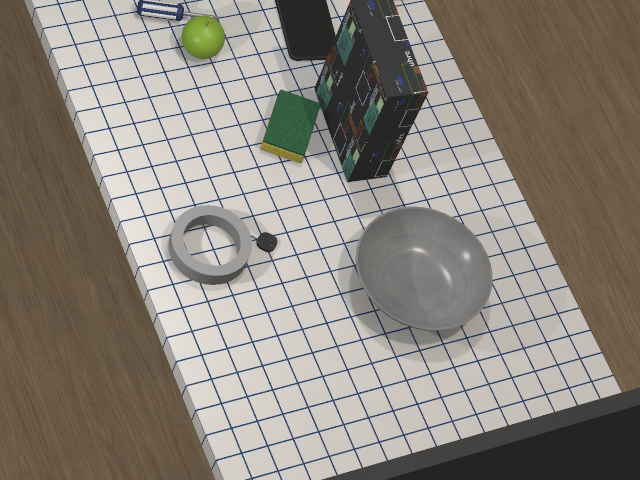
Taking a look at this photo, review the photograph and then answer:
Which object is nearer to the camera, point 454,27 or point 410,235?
point 410,235

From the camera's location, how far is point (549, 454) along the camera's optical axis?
2274 millimetres

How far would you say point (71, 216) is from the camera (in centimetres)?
333.5

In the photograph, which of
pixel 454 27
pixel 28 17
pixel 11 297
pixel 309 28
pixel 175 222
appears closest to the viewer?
pixel 175 222

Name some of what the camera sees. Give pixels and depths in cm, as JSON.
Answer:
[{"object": "sponge", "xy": [290, 126], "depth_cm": 267.9}]

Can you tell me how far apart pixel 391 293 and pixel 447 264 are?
94 millimetres

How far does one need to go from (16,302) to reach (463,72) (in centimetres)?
99.4

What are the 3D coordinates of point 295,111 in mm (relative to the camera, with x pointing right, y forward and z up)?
(-33, 2694, 176)

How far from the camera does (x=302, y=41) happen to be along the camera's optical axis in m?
2.78

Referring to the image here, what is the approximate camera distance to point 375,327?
101.42 inches

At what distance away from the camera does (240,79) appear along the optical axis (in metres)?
2.73

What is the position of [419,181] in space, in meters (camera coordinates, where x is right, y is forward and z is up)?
(0.137, 2.715, 0.081)

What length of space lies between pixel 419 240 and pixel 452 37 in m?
1.16

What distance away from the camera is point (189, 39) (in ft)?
8.84

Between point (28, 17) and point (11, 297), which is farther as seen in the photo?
point (28, 17)

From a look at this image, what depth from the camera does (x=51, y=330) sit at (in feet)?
10.55

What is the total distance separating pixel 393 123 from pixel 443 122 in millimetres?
213

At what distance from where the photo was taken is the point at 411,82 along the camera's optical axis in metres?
2.54
